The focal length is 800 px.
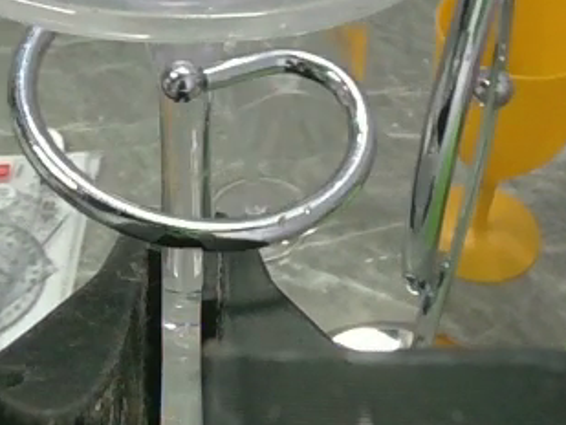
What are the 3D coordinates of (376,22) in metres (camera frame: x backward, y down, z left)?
(-0.644, -0.155, -0.076)

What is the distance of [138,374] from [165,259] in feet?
0.128

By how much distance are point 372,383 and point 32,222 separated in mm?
514

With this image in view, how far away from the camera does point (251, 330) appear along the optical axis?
8.9 centimetres

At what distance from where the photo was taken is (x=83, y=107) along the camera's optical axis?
0.591m

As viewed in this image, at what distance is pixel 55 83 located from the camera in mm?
611

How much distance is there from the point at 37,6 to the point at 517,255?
1.439ft

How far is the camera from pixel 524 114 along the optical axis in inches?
14.75

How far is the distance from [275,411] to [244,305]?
0.064 meters

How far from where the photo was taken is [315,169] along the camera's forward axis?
0.561m

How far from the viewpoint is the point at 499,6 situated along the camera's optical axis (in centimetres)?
18.6

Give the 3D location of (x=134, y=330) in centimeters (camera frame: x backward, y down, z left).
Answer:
(-9.0, 1.3, 1.7)

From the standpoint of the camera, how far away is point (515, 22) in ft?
1.379

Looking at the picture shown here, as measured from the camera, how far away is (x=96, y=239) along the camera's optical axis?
51.2cm

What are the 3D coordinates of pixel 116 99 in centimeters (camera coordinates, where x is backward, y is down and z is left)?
(-59.6, -8.6, 12.8)

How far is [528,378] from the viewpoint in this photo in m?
0.035
